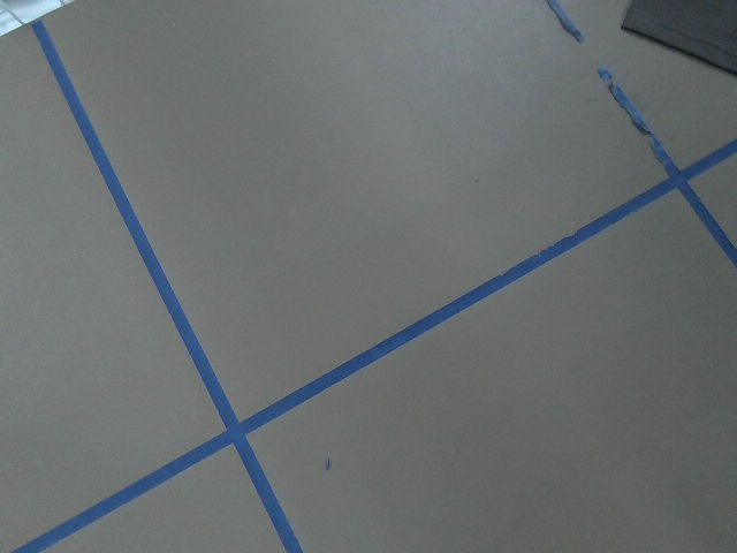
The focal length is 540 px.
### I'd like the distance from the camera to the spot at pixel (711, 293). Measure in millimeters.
418 millimeters

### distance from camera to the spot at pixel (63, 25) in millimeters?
472 millimeters

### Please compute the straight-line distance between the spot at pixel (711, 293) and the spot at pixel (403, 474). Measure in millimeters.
277 millimeters

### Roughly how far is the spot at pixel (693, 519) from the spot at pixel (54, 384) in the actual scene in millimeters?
486 millimeters

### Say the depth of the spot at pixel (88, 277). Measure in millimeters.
427 millimeters

